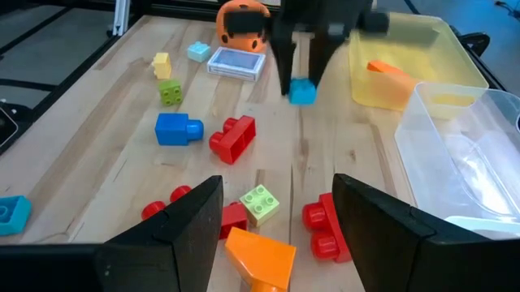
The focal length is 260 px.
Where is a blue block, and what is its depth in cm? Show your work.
Location: (179, 130)
Endpoints: (155, 129), (203, 129)
Size in the image = 203 - 155 = 48 px
True size ~ 6.0 cm
Distance from the camera = focal length * true size / size in the image = 260 * 6.0 / 48 = 32.5 cm
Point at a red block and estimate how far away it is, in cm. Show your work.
Location: (230, 142)
Endpoints: (217, 154), (252, 117)
Size in the image = sqrt((252 - 217)**2 + (154 - 117)**2) = 51 px
True size ~ 6.7 cm
Distance from the camera = focal length * true size / size in the image = 260 * 6.7 / 51 = 34.2 cm
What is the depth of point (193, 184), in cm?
31.6
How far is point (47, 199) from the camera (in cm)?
29.1
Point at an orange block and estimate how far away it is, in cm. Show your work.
Location: (261, 255)
Endpoints: (228, 254), (289, 274)
Size in the image = sqrt((289 - 228)**2 + (274 - 254)**2) = 64 px
True size ~ 5.6 cm
Distance from the camera = focal length * true size / size in the image = 260 * 5.6 / 64 = 22.8 cm
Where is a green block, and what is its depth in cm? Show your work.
Location: (258, 201)
Endpoints: (250, 190), (268, 218)
Size in the image = sqrt((268 - 250)**2 + (218 - 190)**2) = 33 px
True size ~ 3.6 cm
Distance from the camera = focal length * true size / size in the image = 260 * 3.6 / 33 = 28.4 cm
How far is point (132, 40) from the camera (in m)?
0.542
